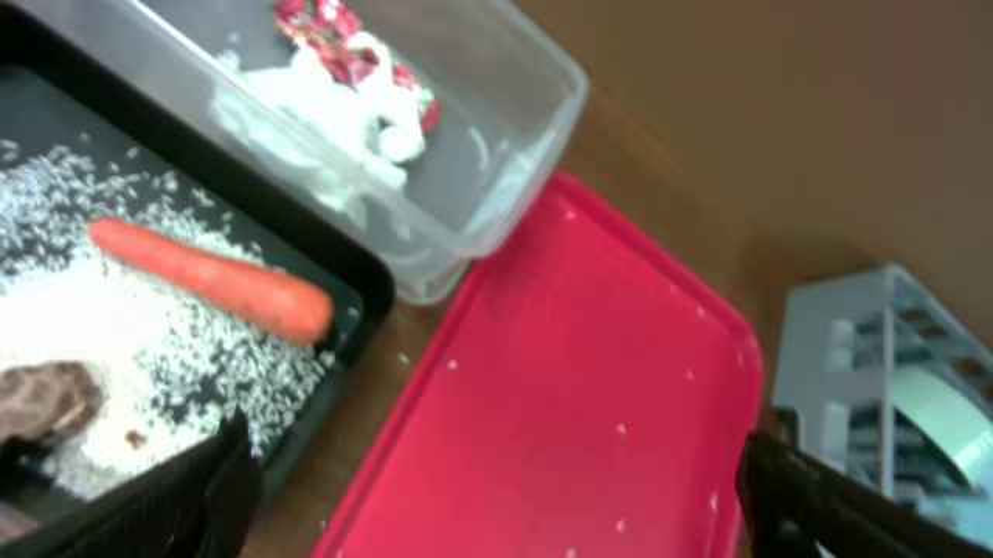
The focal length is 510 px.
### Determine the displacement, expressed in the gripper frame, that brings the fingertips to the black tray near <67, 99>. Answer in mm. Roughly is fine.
left: 248, up: 39, forward: 233

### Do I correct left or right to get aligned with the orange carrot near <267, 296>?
left

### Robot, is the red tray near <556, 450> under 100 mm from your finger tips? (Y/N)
N

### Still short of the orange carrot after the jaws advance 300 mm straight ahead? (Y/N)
N

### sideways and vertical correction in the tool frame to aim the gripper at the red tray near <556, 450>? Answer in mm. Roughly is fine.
right: 43, down: 201

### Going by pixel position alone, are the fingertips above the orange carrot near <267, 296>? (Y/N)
N

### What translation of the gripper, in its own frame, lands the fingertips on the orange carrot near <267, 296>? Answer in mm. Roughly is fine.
left: 126, down: 57, forward: 173

